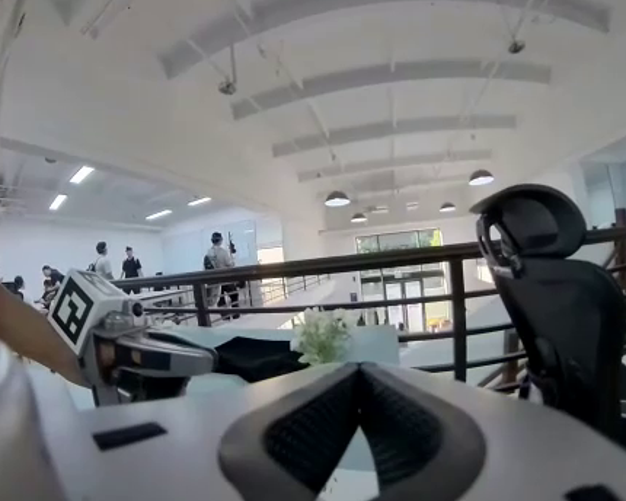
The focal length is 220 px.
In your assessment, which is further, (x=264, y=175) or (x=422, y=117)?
(x=264, y=175)

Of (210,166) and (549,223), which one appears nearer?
(549,223)

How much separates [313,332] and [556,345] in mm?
612

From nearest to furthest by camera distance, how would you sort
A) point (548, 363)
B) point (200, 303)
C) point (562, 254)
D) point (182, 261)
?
point (562, 254) → point (548, 363) → point (200, 303) → point (182, 261)

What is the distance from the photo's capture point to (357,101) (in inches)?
136.21

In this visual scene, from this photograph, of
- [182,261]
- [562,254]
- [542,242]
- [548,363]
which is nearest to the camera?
[562,254]

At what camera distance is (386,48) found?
2289 mm

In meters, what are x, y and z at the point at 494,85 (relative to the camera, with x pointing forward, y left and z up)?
(2.366, -2.898, 2.909)

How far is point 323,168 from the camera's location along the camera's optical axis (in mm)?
5511

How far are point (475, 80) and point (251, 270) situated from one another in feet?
14.275

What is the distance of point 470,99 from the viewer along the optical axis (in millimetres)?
2951

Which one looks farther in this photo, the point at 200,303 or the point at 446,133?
the point at 446,133

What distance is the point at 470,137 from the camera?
3784 millimetres

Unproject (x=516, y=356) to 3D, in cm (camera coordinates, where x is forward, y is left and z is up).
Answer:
(71.4, -95.6, -53.5)

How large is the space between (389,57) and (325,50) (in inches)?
36.99

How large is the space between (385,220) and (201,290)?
5.425 m

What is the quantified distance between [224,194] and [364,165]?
3278 mm

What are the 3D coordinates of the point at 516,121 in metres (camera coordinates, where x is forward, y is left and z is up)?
(3.055, -4.247, 2.925)

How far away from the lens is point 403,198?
5.678m

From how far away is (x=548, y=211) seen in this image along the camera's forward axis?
0.823ft

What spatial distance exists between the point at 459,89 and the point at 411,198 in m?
3.214

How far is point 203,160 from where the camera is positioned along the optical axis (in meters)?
3.487

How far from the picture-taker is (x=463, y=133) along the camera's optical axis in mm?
3734
